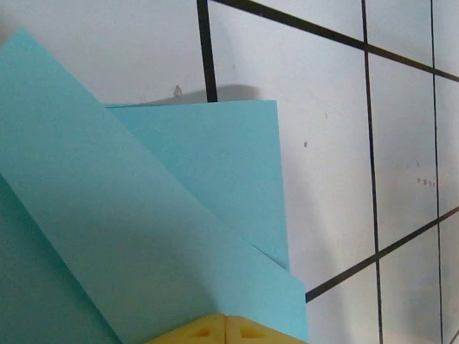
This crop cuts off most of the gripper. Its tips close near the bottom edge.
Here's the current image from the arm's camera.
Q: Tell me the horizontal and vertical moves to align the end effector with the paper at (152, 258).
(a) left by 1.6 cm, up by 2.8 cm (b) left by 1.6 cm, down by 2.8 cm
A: a
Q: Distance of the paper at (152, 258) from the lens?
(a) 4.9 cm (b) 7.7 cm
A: b
